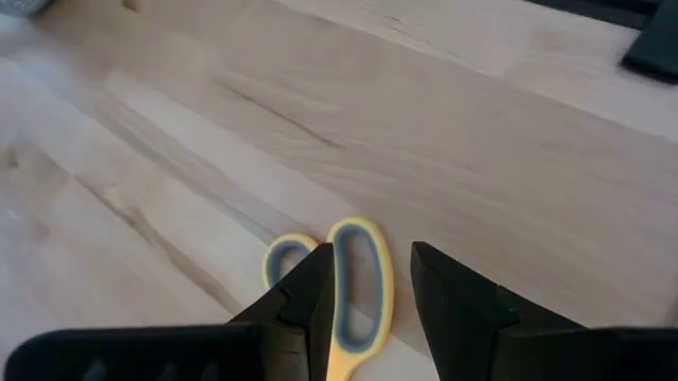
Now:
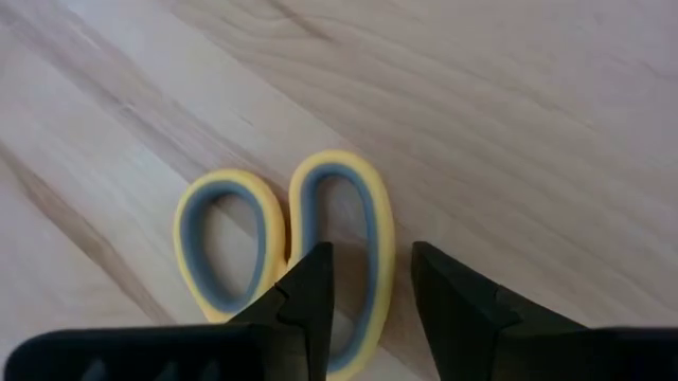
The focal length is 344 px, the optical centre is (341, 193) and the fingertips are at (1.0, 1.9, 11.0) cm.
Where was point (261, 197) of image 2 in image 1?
[310, 248]
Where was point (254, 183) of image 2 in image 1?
[306, 240]
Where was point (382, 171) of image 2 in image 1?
[381, 226]
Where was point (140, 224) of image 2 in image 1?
[240, 272]
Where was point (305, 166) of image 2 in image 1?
[335, 227]
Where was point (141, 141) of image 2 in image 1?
[236, 222]
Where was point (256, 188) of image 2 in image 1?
[308, 243]
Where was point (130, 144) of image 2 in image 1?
[230, 224]
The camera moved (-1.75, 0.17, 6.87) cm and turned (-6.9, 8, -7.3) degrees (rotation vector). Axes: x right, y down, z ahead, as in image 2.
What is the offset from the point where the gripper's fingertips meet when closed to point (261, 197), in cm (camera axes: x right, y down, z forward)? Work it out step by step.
Same point in image 1: (310, 248)
Lens distortion: small
With the camera's turn undone = (310, 248) rotated by (6.9, -8, 7.3) degrees = (257, 199)
Shift in x = 257 − 261 = -4 px, too small to triangulate
Depth by eye ≈ 10.4 cm
Right of the camera = (x − centre x) × depth / focal length = (261 − 341) × 10.4 / 344 = -2.4 cm
Down from the camera = (y − centre y) × depth / focal length = (197 − 193) × 10.4 / 344 = 0.1 cm
Offset = (right, down, depth) − fingertips = (-2.4, 0.1, 10.4) − (1.0, 1.9, 11.0) = (-3.4, -1.8, -0.6) cm
Would closing now pinch that exact spot? no
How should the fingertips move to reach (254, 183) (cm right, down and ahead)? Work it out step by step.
Same point in image 1: (306, 240)
Lens distortion: small
With the camera's turn undone = (306, 240) rotated by (6.9, -8, 7.3) degrees = (254, 191)
Shift in y = 191 − 183 = 8 px, too small to triangulate
Depth by eye ≈ 10.5 cm
Right of the camera = (x − centre x) × depth / focal length = (254 − 341) × 10.5 / 344 = -2.7 cm
Down from the camera = (y − centre y) × depth / focal length = (183 − 193) × 10.5 / 344 = -0.3 cm
Offset = (right, down, depth) − fingertips = (-2.7, -0.3, 10.5) − (1.0, 1.9, 11.0) = (-3.7, -2.2, -0.5) cm
Would closing now pinch that exact spot? no
